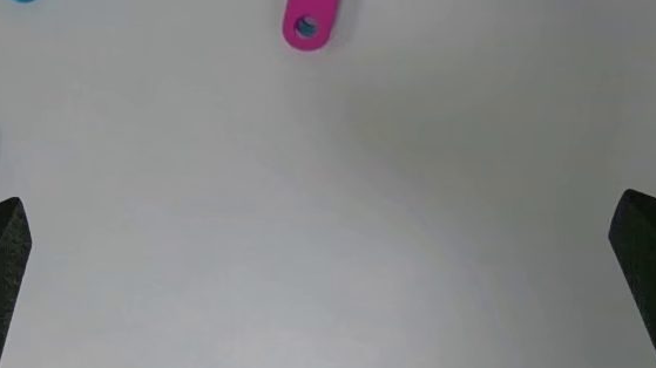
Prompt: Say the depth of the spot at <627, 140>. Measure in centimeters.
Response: Somewhere near 31.1 cm.

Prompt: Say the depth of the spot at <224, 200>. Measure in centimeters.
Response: Somewhere near 32.2 cm.

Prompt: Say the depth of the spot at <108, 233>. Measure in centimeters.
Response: Somewhere near 32.5 cm.

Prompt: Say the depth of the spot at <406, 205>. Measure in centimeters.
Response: Somewhere near 31.6 cm.

